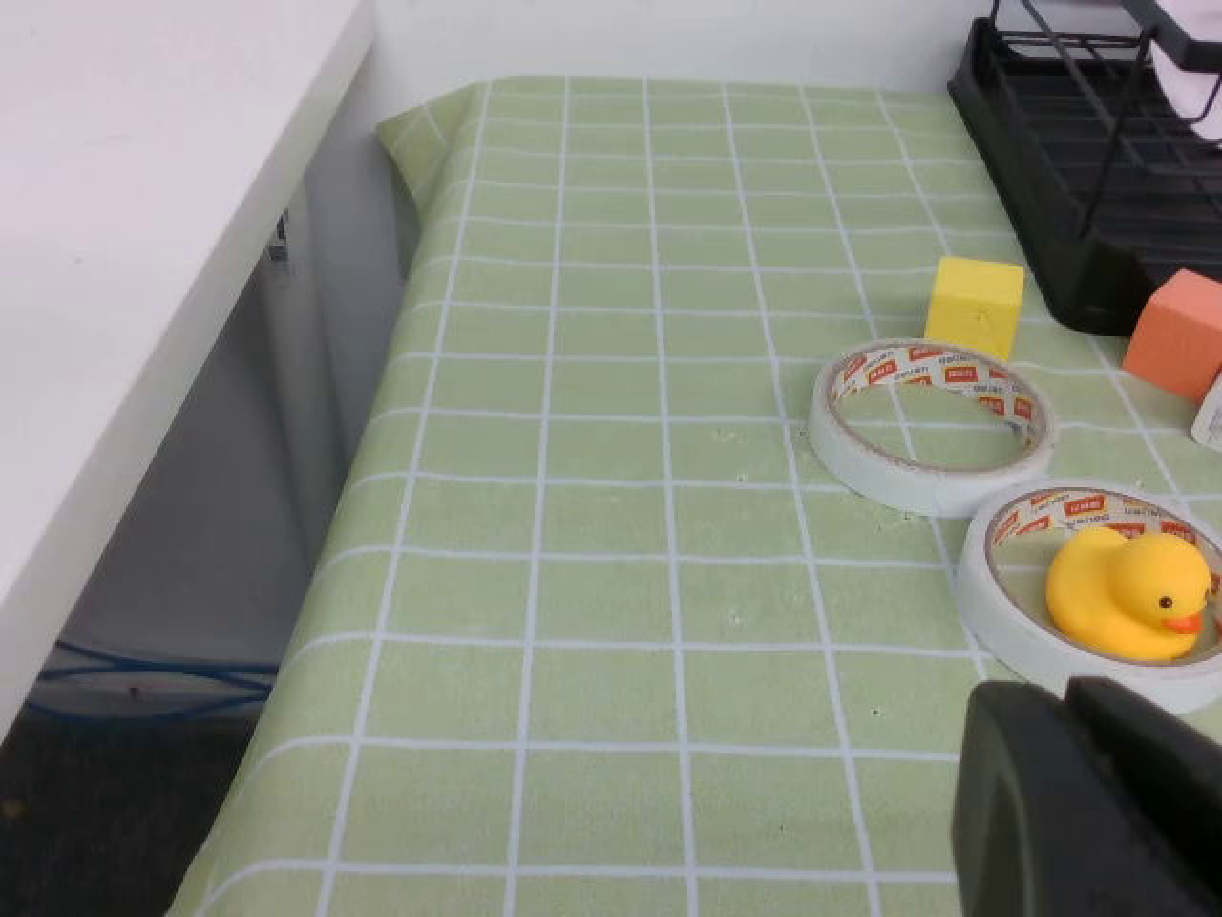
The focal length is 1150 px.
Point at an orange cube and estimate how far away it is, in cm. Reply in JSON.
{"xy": [1182, 335], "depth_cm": 48.1}
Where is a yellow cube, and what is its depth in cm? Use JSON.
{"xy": [974, 304], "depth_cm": 47.5}
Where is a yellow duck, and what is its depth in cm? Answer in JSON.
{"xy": [1127, 598], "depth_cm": 36.2}
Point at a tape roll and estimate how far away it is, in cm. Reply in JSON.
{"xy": [1022, 612], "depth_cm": 36.9}
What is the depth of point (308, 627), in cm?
38.5
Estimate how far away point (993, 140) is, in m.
0.64
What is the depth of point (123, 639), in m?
1.01
